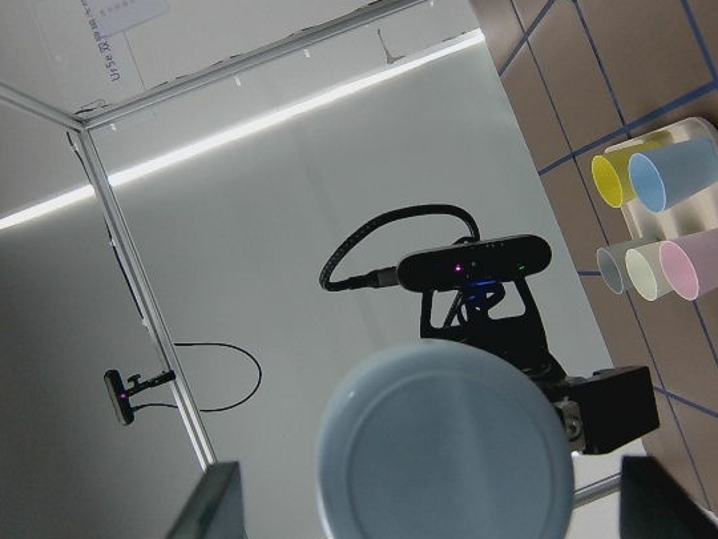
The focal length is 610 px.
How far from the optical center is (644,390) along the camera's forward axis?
25.5cm

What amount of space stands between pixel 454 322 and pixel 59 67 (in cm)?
243.5

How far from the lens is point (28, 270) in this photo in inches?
89.26

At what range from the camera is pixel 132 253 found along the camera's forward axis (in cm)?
136.2

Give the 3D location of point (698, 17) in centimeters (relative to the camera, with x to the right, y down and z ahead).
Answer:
(36.3, -26.9, 63.1)

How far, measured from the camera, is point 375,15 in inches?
52.87

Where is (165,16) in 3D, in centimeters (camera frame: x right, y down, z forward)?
(-73.5, -96.1, 233.5)

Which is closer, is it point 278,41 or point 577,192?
point 577,192

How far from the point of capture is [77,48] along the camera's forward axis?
2.352 metres

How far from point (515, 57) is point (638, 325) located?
1.897 feet

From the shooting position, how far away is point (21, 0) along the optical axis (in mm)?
2349

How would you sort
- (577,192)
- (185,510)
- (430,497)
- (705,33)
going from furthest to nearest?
(577,192), (705,33), (430,497), (185,510)

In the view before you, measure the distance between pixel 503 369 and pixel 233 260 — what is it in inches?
84.75

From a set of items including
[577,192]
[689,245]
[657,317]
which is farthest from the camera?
[577,192]

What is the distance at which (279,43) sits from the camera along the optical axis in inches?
53.25

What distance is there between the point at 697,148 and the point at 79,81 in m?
2.288

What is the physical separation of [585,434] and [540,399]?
85 mm

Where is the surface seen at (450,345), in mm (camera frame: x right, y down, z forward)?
(25, 21, 171)

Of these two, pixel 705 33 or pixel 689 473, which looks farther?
pixel 689 473

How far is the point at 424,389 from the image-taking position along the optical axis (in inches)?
6.38

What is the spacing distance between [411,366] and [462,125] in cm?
214.7

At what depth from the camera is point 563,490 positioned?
0.160m
